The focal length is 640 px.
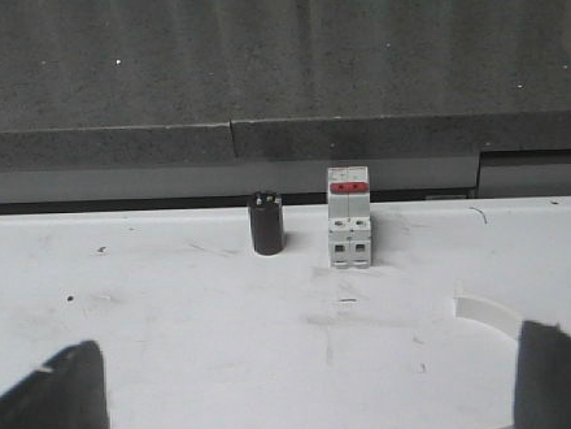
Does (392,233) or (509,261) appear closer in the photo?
(509,261)

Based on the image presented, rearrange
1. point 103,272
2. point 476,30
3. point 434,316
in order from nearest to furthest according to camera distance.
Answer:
point 434,316, point 103,272, point 476,30

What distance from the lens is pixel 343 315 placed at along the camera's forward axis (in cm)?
50.2

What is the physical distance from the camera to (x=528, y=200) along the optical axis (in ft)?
1.961

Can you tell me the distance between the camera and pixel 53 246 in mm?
607

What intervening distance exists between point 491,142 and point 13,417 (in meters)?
0.531

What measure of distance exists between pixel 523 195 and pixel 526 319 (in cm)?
16.7

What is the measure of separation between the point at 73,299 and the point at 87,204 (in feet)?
0.441

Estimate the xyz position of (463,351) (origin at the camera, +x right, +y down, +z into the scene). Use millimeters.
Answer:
(130, 99, 463)

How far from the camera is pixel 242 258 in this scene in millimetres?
569

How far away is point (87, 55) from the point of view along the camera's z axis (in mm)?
729

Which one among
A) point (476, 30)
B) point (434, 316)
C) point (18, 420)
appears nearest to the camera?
point (18, 420)

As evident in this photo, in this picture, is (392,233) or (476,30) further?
(476,30)

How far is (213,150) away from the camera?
58.9 cm

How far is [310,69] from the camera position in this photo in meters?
0.650

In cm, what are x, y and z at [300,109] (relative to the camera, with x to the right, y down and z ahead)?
(1.4, -9.5, 58.1)

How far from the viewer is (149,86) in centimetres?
64.7

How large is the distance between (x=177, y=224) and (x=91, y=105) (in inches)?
5.51

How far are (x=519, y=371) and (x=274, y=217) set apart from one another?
0.437 meters

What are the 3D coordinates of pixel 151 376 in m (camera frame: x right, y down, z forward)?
(-0.098, 0.118, 0.471)

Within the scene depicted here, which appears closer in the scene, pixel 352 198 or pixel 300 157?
pixel 352 198

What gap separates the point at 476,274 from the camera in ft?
1.726

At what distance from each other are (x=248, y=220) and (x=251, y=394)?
20.4cm
